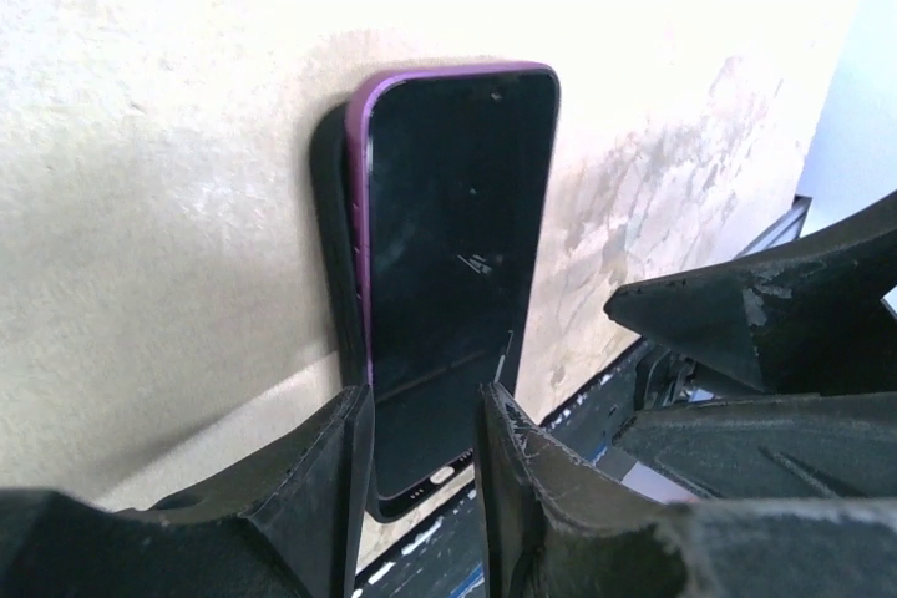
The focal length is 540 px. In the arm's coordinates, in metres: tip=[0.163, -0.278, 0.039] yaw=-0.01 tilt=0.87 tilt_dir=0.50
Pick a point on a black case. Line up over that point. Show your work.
Black case: at (333, 249)
Going straight down, the gripper lands at: (380, 368)
Gap right in the image ≈ -0.007 m
Gap up in the image ≈ 0.037 m
Image right, in the arm's axes = (cos(yaw), sin(yaw)) = (cos(-0.01), sin(-0.01)) = (1.000, -0.010)
Image up, in the arm's axes = (-sin(yaw), cos(yaw)) = (0.010, 1.000)
Move = gap right * image right + gap up * image up = -0.007 * (1.000, -0.010) + 0.037 * (0.010, 1.000) = (-0.007, 0.037) m
New position = tip + move = (0.163, -0.278) + (-0.007, 0.037) = (0.156, -0.241) m
Length of the move = sqrt((-0.007)^2 + 0.037^2) = 0.038 m
Lined up before the move (within 0.02 m)? 0.038 >= 0.02, so no
